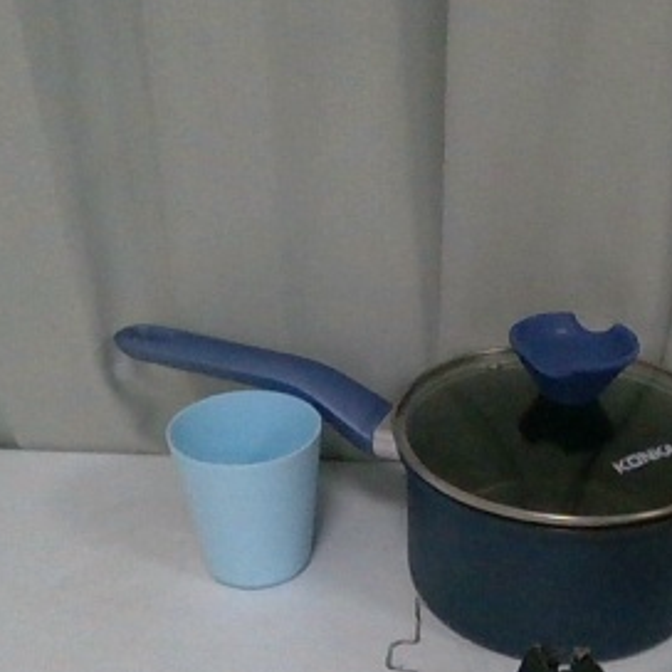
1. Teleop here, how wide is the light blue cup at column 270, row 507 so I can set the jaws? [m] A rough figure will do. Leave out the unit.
0.06
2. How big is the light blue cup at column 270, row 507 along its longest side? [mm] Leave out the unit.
103
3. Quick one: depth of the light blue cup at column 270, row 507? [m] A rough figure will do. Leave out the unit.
0.49
